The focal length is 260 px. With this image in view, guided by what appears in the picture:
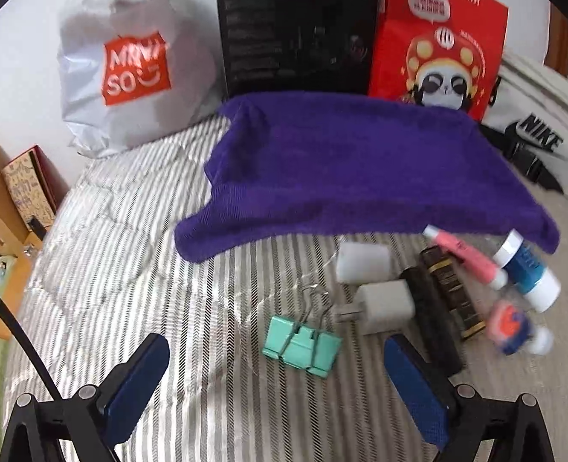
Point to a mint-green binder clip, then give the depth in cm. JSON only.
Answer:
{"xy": [303, 346], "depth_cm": 13.5}

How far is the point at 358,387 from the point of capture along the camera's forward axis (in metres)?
0.13

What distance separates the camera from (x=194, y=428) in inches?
4.44

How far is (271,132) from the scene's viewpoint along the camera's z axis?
29.9 centimetres

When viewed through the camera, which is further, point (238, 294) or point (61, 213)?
point (61, 213)

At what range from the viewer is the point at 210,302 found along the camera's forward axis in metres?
0.17

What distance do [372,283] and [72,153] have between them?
0.66m

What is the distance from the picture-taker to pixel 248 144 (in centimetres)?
25.5

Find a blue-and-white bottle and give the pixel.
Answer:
(531, 270)

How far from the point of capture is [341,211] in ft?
0.61

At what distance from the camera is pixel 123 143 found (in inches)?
11.79

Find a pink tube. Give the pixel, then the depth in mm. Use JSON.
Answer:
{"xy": [467, 257], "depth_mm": 175}

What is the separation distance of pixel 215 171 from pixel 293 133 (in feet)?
0.43

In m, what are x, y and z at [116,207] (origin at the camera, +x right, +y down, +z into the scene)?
(-0.177, -0.029, 0.237)

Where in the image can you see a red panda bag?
(439, 46)

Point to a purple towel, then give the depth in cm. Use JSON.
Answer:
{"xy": [350, 170], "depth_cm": 25.2}

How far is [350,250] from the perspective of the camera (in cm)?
16.1

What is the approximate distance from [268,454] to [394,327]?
0.11 meters

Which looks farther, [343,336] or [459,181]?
[459,181]

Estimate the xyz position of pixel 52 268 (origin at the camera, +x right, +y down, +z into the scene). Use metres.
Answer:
(-0.237, 0.030, 0.188)

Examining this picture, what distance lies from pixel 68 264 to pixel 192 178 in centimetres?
15.7

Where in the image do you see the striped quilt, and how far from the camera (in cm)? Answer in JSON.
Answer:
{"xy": [120, 238], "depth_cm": 21.0}

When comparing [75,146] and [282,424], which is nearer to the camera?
[282,424]
